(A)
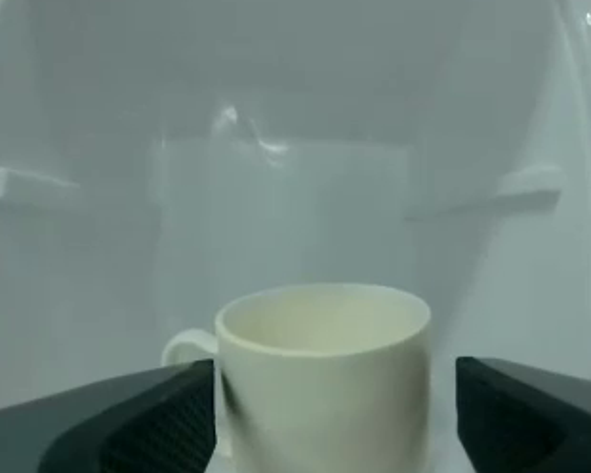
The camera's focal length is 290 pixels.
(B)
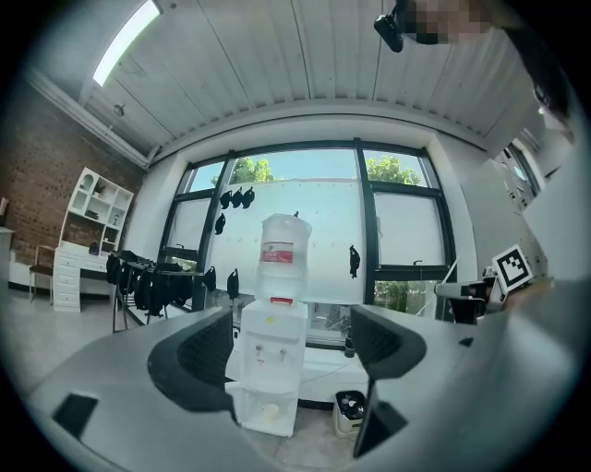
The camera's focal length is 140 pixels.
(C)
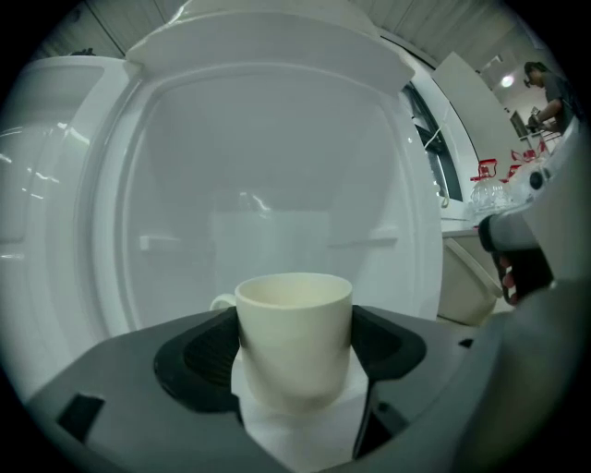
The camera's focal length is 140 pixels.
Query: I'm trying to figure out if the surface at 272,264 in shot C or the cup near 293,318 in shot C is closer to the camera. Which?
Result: The cup near 293,318 in shot C
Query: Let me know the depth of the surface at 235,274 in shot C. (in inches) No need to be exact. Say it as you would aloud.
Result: Nine inches
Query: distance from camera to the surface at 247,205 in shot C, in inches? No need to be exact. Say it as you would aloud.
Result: Nine inches
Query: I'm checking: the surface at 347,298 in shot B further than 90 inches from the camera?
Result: No
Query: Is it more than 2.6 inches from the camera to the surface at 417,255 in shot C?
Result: Yes
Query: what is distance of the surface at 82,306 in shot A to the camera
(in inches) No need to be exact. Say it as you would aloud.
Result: Eight inches
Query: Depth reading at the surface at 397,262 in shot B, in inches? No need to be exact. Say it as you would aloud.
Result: Forty-one inches
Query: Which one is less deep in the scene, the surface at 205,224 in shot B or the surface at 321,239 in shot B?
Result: The surface at 321,239 in shot B
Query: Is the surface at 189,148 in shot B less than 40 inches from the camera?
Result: No
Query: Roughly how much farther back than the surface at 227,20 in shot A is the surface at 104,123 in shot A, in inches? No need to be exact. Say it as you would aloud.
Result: One inch
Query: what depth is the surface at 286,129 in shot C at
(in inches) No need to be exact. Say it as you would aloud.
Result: Six inches
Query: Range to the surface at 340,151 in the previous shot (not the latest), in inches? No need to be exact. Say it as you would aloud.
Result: Sixty-one inches
